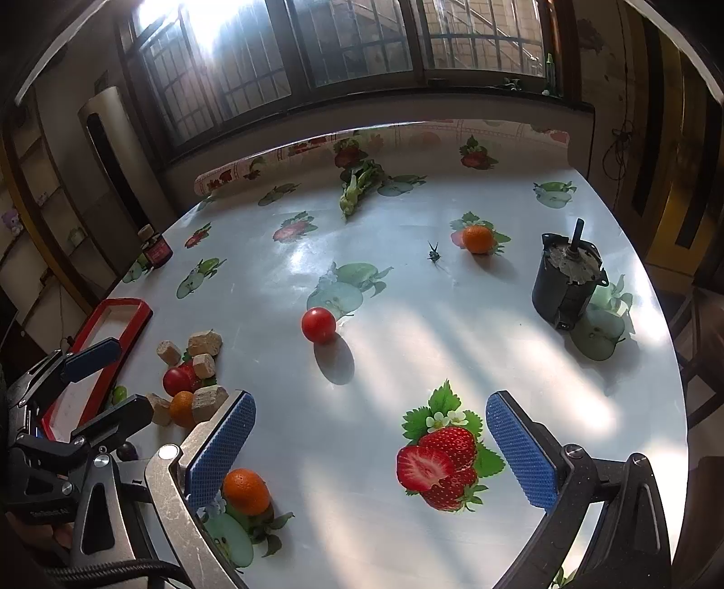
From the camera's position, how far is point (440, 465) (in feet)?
0.541

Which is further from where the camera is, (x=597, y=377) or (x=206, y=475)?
(x=597, y=377)

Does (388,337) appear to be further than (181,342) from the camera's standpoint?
No

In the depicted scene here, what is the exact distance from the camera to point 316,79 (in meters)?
1.073

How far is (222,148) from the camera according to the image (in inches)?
53.36

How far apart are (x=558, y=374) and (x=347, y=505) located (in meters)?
0.190

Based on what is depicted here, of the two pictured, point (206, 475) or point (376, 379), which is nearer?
point (206, 475)

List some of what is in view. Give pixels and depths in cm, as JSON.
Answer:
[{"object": "leafy green stalk", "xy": [358, 190], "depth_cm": 41.1}, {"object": "lone tomato", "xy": [318, 324], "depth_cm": 24.1}, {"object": "black motor", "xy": [566, 281], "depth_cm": 18.1}, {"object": "small jar", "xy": [156, 249], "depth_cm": 44.2}]

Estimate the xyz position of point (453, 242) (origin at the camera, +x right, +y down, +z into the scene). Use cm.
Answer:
(10.1, -8.3, 31.6)

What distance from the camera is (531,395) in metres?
0.182

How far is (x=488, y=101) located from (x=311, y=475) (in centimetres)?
130.3

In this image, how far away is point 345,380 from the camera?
0.225 meters

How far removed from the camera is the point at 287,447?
7.64 inches

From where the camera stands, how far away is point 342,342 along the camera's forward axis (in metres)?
0.252

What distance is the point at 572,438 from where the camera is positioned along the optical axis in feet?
0.490

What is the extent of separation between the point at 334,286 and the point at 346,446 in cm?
17.2

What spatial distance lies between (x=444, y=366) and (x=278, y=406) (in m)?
0.142

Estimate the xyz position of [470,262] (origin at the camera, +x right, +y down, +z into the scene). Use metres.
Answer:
(0.110, -0.054, 0.288)
